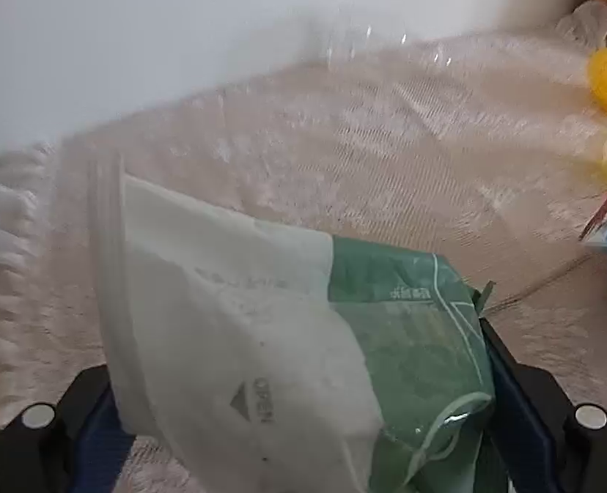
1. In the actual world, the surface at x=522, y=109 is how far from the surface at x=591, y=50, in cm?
About 20.2 cm.
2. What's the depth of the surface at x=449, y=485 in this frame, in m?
Roughly 0.091 m from the viewpoint.
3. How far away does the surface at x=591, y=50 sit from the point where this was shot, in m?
The camera is 0.410 m from the surface at x=591, y=50.
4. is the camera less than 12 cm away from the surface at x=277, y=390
Yes.
